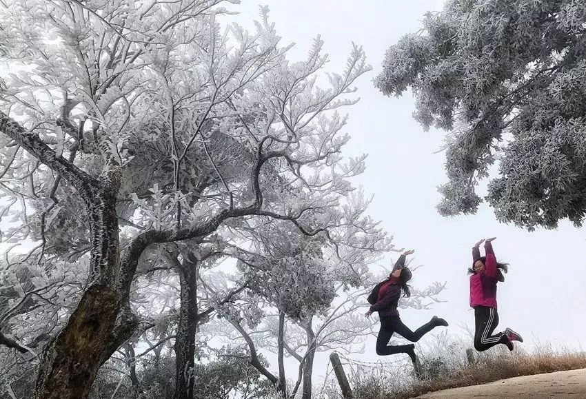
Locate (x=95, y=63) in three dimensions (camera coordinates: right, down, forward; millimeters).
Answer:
(-2647, -1830, 5047)

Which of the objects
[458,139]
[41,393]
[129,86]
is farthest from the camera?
[458,139]

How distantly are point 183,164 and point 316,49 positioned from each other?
370 cm

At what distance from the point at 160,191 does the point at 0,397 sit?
6.45m

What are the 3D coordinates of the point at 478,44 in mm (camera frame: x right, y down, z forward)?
(2650, -2221, 5391)

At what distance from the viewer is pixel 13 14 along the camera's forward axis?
5062mm

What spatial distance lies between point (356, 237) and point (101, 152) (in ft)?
21.4

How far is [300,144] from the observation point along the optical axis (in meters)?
8.59

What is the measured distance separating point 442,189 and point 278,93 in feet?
13.1

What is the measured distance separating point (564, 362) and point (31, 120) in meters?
11.5

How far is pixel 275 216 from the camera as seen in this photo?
257 inches

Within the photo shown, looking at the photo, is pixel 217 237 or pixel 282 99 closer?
pixel 282 99

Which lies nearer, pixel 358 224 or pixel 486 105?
pixel 486 105

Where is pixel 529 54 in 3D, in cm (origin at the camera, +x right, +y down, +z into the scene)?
(361, -221, 574)

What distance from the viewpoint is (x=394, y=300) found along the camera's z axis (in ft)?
24.1

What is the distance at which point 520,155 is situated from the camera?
16.5ft

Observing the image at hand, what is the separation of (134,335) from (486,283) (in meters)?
7.78

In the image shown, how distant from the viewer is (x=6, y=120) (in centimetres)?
463

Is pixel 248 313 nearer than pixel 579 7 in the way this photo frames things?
No

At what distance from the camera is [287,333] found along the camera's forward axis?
57.4 feet

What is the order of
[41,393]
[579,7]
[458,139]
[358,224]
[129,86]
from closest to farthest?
[41,393] < [579,7] < [129,86] < [458,139] < [358,224]

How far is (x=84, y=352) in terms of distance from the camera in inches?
151

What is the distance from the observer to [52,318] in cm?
654
